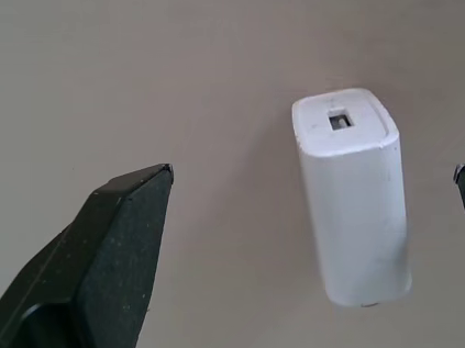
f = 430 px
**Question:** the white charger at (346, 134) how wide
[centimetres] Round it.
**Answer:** About 2 centimetres

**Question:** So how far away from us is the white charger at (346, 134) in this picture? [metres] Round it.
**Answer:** About 0.10 metres

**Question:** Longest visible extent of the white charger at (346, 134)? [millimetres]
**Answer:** About 58 millimetres

